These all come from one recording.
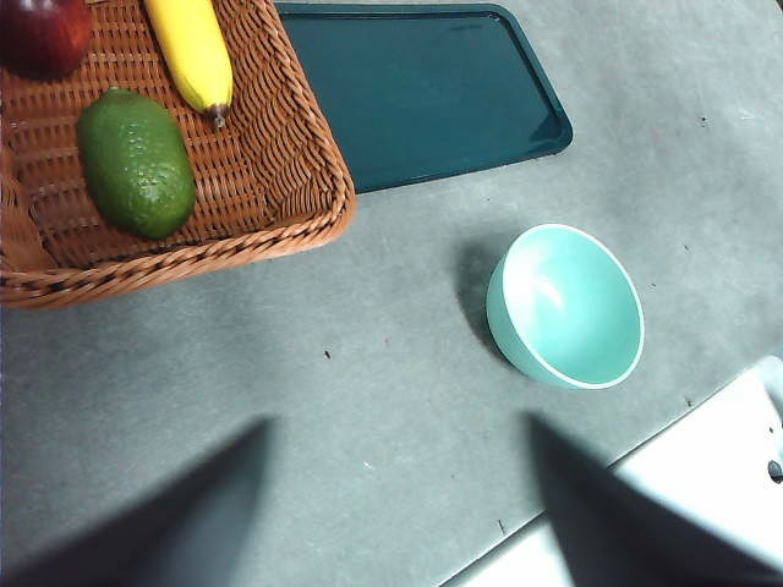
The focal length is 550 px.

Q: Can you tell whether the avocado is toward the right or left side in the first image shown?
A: left
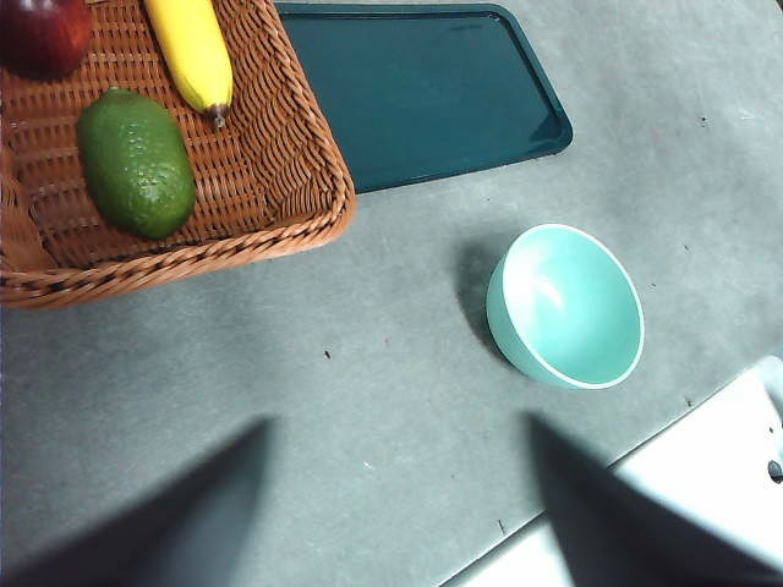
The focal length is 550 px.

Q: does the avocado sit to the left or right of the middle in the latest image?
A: left
